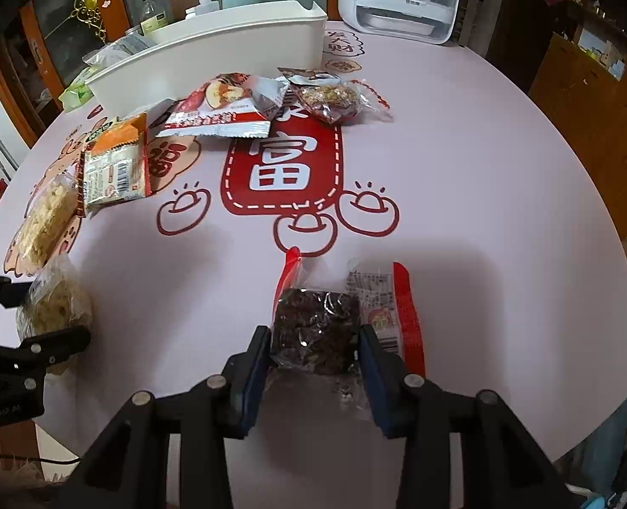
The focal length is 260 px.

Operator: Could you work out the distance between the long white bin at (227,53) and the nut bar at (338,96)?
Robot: 5.6 inches.
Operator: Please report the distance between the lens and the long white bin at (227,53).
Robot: 8.1 inches.
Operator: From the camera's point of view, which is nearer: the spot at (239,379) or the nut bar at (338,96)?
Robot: The spot at (239,379).
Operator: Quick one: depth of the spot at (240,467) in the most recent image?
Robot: 3.7 inches.
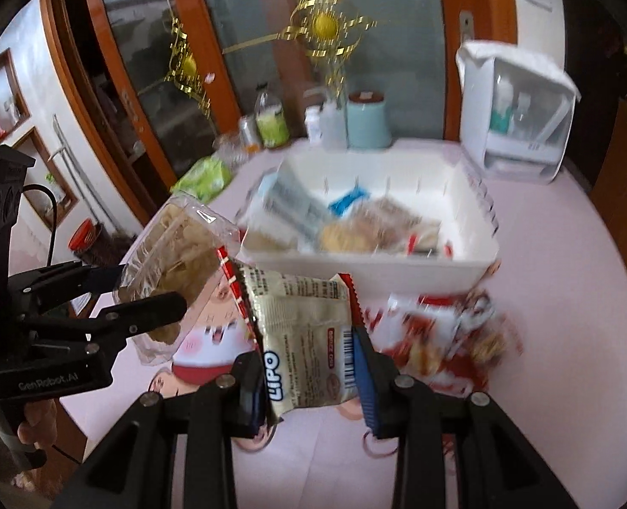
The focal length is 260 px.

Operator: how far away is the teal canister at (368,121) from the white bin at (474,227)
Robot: 14.3 inches.
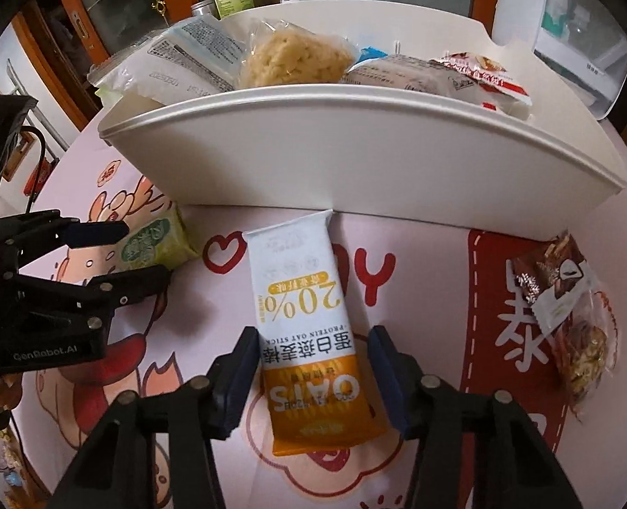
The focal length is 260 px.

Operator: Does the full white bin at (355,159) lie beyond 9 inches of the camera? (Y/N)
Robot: N.
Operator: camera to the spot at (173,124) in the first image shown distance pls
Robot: 6.7 inches.
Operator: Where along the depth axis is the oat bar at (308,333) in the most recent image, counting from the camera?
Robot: 4.4 inches.
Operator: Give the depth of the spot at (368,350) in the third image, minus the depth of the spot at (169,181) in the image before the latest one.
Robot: -35.7 inches.
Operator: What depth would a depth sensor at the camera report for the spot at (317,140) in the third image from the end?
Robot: 7.9 inches.
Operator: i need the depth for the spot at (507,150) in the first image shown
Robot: 8.4 inches.
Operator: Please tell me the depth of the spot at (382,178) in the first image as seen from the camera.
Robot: 7.1 inches.
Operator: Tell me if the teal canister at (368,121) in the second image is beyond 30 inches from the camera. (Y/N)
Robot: N.
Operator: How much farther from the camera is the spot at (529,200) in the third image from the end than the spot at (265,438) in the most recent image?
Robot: 2.9 inches.
